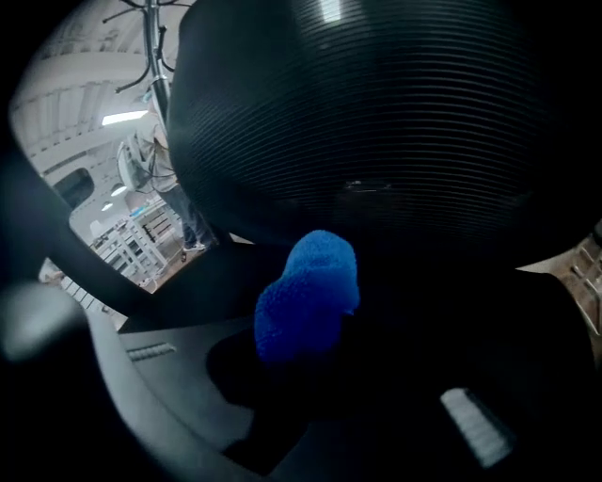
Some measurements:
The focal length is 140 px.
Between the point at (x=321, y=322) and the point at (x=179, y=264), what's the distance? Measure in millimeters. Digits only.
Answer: 1912
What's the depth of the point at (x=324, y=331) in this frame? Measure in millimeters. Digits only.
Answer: 64
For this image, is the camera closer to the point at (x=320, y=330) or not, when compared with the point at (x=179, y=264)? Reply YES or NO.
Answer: YES
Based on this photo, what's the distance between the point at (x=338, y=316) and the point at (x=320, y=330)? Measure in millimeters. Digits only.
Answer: 12
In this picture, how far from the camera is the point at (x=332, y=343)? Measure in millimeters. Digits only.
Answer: 63
